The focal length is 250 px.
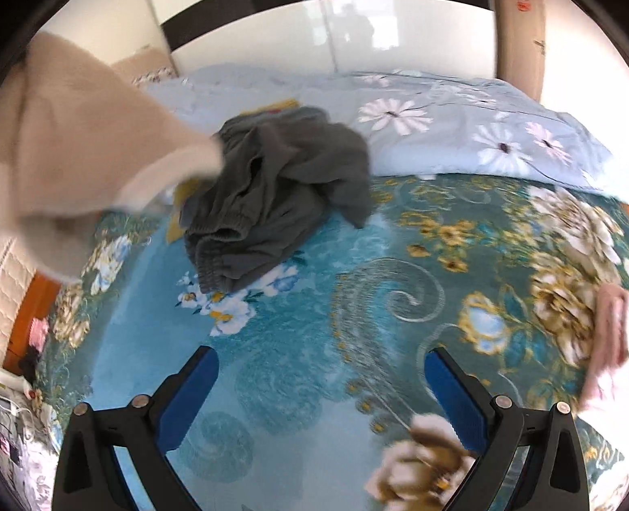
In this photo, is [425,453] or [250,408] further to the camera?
[250,408]

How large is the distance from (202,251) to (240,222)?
91 millimetres

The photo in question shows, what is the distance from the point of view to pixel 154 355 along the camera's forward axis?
0.337 m

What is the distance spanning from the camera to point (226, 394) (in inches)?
10.87

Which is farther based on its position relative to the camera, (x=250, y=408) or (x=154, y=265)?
(x=154, y=265)

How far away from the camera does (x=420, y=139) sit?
0.446m

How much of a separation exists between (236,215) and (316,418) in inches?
10.92

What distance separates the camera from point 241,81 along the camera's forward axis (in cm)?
79.6

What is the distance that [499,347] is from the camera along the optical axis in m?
0.229

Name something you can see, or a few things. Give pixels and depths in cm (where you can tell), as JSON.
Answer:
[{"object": "pink cloth", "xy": [610, 347]}, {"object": "pale blue flowered quilt", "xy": [456, 127], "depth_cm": 44.5}, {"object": "crumpled dark grey garment", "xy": [274, 192], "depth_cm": 35.0}]

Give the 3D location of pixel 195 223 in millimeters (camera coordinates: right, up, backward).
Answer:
(-178, 51, -341)

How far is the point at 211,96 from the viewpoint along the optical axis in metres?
0.661

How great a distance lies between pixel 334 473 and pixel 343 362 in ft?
0.447

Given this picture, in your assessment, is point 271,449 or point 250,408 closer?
point 271,449

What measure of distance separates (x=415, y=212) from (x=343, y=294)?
19.5cm

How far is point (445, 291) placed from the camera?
298mm

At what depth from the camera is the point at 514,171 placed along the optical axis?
1.260ft

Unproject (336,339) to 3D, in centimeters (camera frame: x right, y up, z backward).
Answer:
(2.7, -10.4, -29.4)
